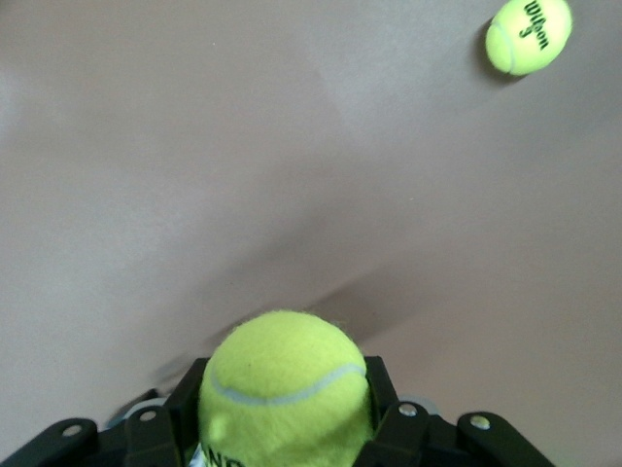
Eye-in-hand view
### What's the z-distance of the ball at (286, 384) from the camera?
Approximately 12.9 centimeters.

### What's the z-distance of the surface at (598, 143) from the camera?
Approximately 39.8 centimeters.

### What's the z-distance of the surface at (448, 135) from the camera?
Approximately 40.9 centimeters.

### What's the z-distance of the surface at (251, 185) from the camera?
Approximately 44.2 centimeters.

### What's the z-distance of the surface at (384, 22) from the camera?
Approximately 38.2 centimeters.

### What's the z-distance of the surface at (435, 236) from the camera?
Approximately 44.3 centimeters.

